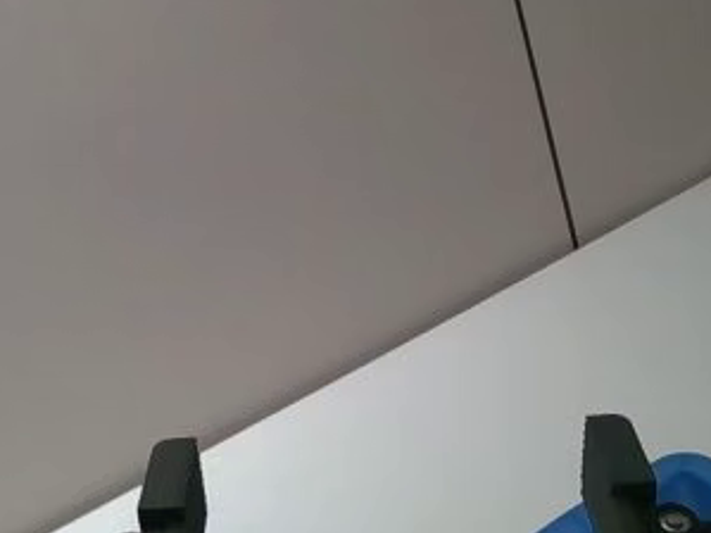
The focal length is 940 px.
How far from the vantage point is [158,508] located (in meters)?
0.170

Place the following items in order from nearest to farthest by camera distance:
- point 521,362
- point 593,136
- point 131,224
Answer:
point 131,224
point 521,362
point 593,136

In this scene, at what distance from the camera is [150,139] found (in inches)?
19.91

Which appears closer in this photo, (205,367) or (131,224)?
(131,224)

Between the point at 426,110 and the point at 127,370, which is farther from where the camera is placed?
the point at 426,110

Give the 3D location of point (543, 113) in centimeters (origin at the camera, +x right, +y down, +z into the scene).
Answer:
(12.6, -10.3, 62.5)

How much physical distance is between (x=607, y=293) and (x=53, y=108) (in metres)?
0.347

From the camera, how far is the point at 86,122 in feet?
1.601

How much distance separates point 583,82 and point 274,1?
0.233 m

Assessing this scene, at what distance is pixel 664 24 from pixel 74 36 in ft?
1.343

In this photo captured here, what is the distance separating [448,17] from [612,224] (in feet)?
0.679

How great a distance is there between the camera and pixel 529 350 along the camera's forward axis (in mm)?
559

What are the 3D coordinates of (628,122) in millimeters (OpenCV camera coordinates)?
(194, -102, 660)

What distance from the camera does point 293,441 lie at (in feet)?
1.772

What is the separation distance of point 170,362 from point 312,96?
17.4 centimetres

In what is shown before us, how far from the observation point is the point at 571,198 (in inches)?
25.76

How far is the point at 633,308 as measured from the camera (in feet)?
1.862

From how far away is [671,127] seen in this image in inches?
26.72

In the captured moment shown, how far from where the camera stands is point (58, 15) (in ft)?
1.532

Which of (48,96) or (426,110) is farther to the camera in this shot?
(426,110)

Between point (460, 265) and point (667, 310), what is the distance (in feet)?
0.438

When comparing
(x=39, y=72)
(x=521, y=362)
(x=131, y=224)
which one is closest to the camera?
(x=39, y=72)

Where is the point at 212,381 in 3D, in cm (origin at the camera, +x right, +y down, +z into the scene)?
(-8.4, 6.6, 56.2)
